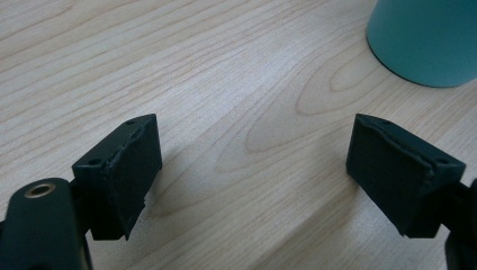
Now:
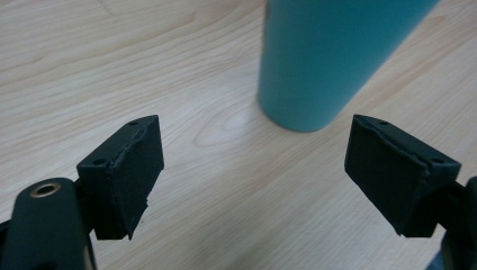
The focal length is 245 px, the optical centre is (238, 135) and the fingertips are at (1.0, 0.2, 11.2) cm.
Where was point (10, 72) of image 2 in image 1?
[37, 29]
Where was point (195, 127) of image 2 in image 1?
[293, 88]
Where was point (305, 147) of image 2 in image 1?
[451, 110]
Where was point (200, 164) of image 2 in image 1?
[311, 141]
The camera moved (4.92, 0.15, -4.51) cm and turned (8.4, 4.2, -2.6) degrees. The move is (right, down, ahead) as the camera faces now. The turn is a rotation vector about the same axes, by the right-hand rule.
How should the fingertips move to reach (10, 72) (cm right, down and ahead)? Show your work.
Match in image 1: (37, 29)
Lens distortion: small
Without the rotation = (37, 29) rotated by (-8.4, -4.2, 2.6) degrees = (22, 55)
Disparity in y = 55 - 72 = -17 px
Pixels from centre = 55 - 135 = -80 px
Depth = (focal length * move down - pixels from centre * move ahead) / disparity = (245 * 0.15 - (-80) * (-4.51)) / (-17) = (36.75 - 360.8) / (-17) = -324.05 / (-17) = 19.1 cm
Right of the camera = (x - centre x) * depth / focal length = (10 - 238) * 19.1 / 245 = -17.8 cm
Down from the camera = (y - centre y) * depth / focal length = (72 - 135) * 19.1 / 245 = -4.9 cm
Offset = (right, down, depth) - fingertips = (-17.8, -4.9, 19.1) - (1.0, 0.2, 11.2) = (-18.8, -5.1, 7.9) cm
Would closing now pinch that exact spot? no
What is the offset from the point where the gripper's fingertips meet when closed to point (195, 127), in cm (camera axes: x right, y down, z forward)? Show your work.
Match in image 1: (293, 88)
Lens distortion: small
Without the rotation = (293, 88) rotated by (-8.4, -4.2, 2.6) degrees = (275, 127)
Disparity in x = 275 - 195 = 80 px
Pixels from centre = 275 - 238 = 37 px
Depth = (focal length * move right - pixels from centre * move ahead) / disparity = (245 * 4.92 - 37 * (-4.51)) / 80 = (1205.4 - (-166.87)) / 80 = 1372.27 / 80 = 17.2 cm
Right of the camera = (x - centre x) * depth / focal length = (195 - 238) * 17.2 / 245 = -3.0 cm
Down from the camera = (y - centre y) * depth / focal length = (127 - 135) * 17.2 / 245 = -0.6 cm
Offset = (right, down, depth) - fingertips = (-3.0, -0.6, 17.2) - (1.0, 0.2, 11.2) = (-4.0, -0.8, 6.0) cm
Would closing now pinch that exact spot? no
